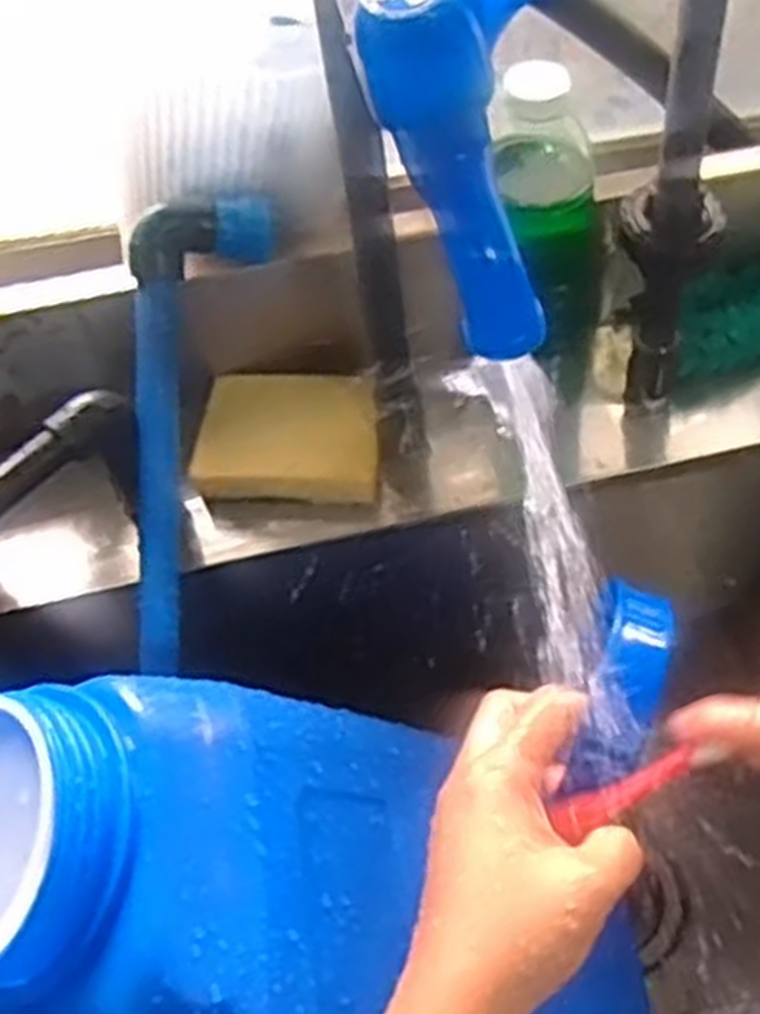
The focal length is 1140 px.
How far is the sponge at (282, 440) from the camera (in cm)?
64.9
